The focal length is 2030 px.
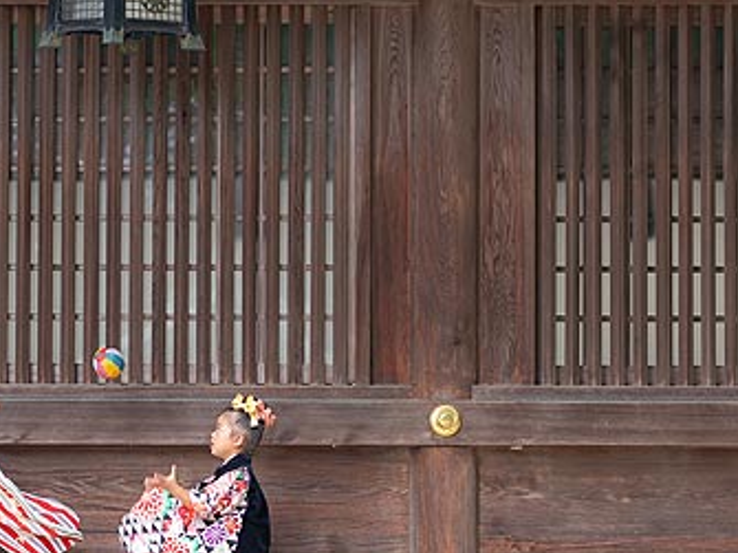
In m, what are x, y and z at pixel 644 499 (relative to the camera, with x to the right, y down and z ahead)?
(1.19, 0.96, 8.80)

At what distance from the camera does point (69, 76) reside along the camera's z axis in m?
8.77

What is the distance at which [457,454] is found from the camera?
341 inches

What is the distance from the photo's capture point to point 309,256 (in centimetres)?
882

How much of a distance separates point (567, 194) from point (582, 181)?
105 millimetres

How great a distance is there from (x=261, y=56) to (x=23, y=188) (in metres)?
1.18

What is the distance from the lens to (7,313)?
8772 millimetres

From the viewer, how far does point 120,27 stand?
321 inches

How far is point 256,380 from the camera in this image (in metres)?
8.76

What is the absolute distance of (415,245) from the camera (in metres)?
8.72

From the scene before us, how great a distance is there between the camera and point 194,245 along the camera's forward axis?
8.80 metres

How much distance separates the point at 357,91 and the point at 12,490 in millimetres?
2248

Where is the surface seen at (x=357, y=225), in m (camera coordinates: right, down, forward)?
(-0.05, -0.22, 8.75)

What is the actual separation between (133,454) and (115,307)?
644 mm

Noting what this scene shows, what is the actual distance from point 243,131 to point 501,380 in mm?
1547

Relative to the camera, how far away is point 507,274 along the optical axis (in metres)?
8.76

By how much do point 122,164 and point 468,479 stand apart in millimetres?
2019

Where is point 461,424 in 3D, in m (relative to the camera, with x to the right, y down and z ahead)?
(0.39, 0.63, 8.62)
